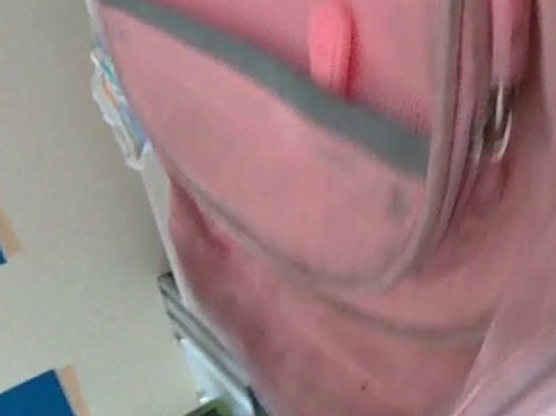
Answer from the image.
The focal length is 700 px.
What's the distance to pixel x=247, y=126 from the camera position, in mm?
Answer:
232mm
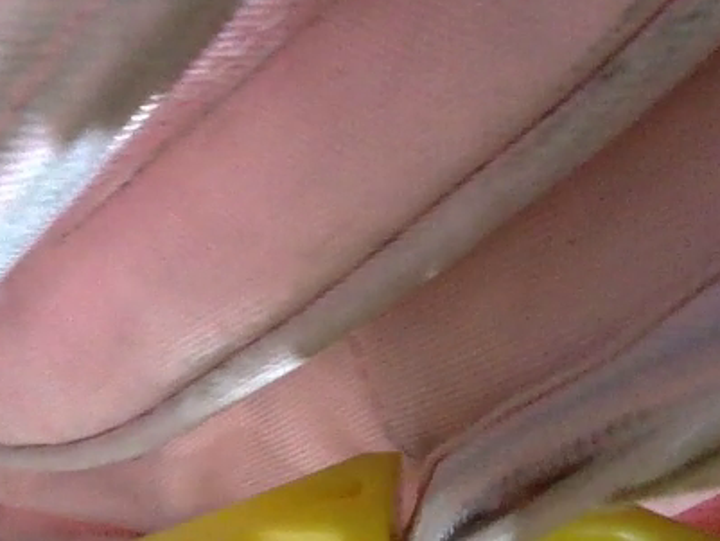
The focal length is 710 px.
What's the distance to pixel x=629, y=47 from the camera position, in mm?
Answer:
70mm
